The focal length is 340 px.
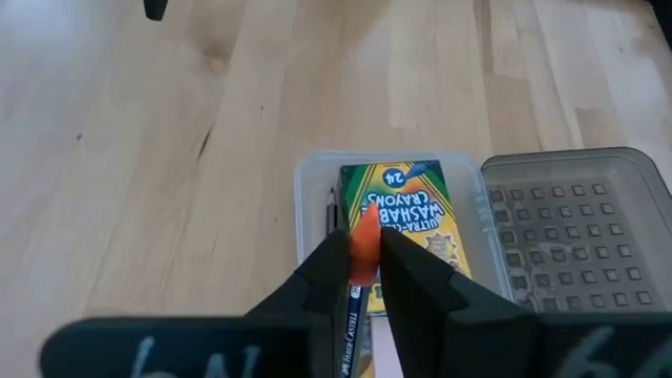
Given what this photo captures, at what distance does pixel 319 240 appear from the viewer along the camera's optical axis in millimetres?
245

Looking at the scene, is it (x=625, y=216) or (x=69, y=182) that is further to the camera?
(x=625, y=216)

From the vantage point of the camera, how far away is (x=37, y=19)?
286 mm

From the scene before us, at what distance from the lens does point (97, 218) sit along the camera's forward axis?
230 mm

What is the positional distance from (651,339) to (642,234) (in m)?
0.322

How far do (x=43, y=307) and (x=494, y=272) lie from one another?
28.5 centimetres

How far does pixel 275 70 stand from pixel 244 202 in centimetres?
12.5

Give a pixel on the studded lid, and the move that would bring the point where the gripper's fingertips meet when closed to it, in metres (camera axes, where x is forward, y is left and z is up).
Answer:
(568, 227), offset (0.164, -0.181, -0.013)

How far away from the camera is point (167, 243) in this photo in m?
0.230

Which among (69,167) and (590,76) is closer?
(69,167)

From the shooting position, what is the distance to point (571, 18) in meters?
0.387

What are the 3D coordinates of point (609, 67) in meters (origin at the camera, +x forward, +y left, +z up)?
(0.363, -0.299, 0.131)

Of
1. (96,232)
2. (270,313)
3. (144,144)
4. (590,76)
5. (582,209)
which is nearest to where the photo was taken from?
(270,313)

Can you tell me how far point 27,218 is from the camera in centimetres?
22.4

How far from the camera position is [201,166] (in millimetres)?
255

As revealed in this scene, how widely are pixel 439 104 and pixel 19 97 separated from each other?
341 mm

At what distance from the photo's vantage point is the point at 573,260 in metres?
0.263

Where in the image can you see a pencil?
(352,305)

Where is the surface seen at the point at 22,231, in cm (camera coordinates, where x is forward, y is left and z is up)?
(22.0, 20.4, -2.8)
